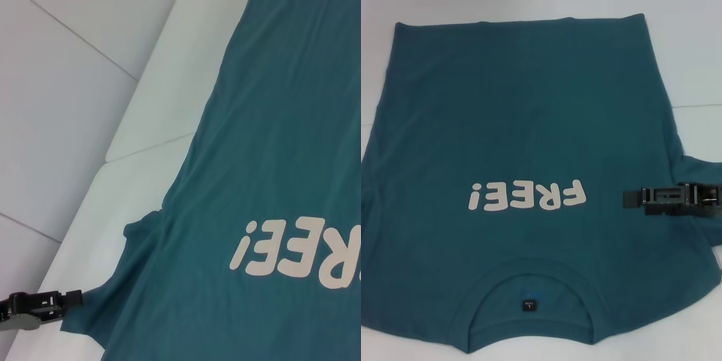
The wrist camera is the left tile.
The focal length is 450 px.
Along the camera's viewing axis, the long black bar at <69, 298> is 57 cm out.
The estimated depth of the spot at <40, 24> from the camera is 87 cm.
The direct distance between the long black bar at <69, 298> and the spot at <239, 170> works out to 26 cm.
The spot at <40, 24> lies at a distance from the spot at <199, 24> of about 30 cm.
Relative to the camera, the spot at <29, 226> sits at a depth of 85 cm.
